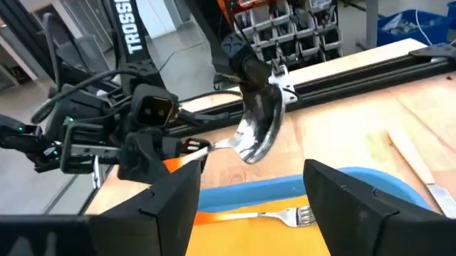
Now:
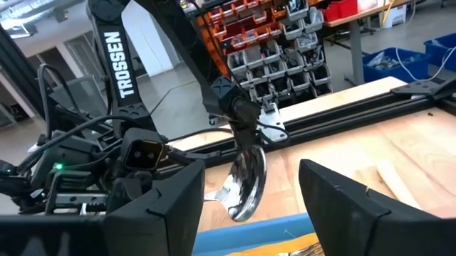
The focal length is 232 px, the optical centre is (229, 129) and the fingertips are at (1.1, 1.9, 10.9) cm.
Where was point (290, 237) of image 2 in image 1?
[298, 194]
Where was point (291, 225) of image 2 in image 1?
[299, 183]
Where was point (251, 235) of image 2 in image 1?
[259, 192]
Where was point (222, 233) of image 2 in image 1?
[231, 190]
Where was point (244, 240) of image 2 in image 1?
[252, 195]
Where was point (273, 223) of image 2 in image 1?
[281, 181]
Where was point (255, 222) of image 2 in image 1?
[263, 180]
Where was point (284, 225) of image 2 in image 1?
[292, 183]
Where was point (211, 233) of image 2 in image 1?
[220, 190]
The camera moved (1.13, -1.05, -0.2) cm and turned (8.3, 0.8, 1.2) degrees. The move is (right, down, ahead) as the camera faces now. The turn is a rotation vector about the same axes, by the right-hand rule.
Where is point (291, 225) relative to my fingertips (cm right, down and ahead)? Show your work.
In image 1: (299, 183)
Lens distortion: small
With the camera's turn undone = (299, 183) rotated by (-8.3, -0.8, -1.2) degrees = (300, 218)
Shift in x = 300 − 291 = 9 px, too small to triangulate
Depth by eye ≈ 29.7 cm
Right of the camera ≈ 8.1 cm
Down from the camera ≈ 12.4 cm
Offset = (right, down, depth) − fingertips = (8.1, 12.4, 29.7) − (1.1, 1.9, 10.9) = (7.0, 10.5, 18.8) cm
Would the fingertips close on that exact spot? no
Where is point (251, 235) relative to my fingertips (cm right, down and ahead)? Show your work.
In image 1: (259, 192)
Lens distortion: small
With the camera's turn undone = (259, 192) rotated by (-8.3, -0.8, -1.2) degrees = (259, 229)
Shift in x = 259 − 251 = 8 px, too small to triangulate
Depth by eye ≈ 30.8 cm
Right of the camera = (x − centre x) × depth ÷ focal length = (251 − 229) × 30.8 ÷ 232 = 2.9 cm
Down from the camera = (y − centre y) × depth ÷ focal length = (235 − 129) × 30.8 ÷ 232 = 14.1 cm
Offset = (right, down, depth) − fingertips = (2.9, 14.1, 30.8) − (1.1, 1.9, 10.9) = (1.8, 12.2, 19.9) cm
Would the fingertips close on that exact spot? no
